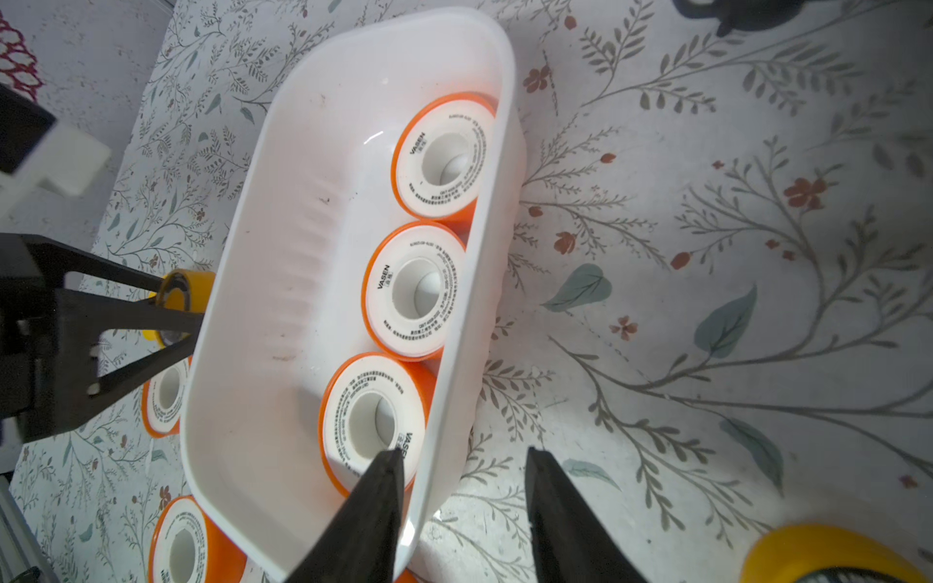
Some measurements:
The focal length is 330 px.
- Compute the distance between the fingertips and the yellow spool near (802,549). Tell me briefly.
- My estimate: 0.117 m.
